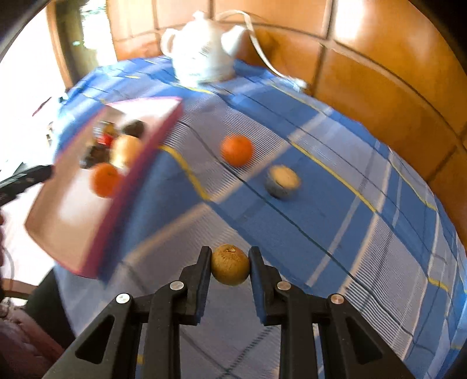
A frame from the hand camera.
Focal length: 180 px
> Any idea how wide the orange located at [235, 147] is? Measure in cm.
3.9 cm
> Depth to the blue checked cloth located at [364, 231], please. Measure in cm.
18.2 cm
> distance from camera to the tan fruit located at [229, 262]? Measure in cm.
10.2 cm
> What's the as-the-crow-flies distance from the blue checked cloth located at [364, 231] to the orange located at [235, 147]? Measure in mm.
194 mm
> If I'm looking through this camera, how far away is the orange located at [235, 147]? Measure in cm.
20.0 cm
